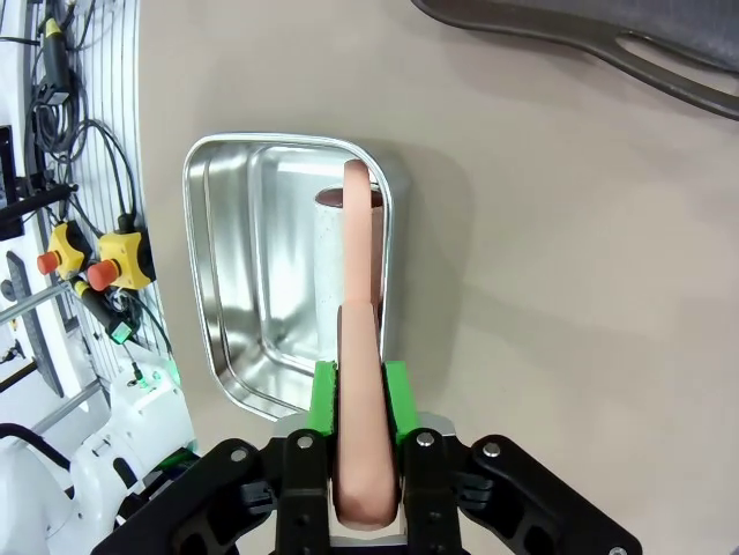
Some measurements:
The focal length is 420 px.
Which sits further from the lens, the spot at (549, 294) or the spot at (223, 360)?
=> the spot at (223, 360)
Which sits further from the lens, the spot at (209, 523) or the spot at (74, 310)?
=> the spot at (74, 310)
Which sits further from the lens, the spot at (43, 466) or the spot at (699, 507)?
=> the spot at (43, 466)
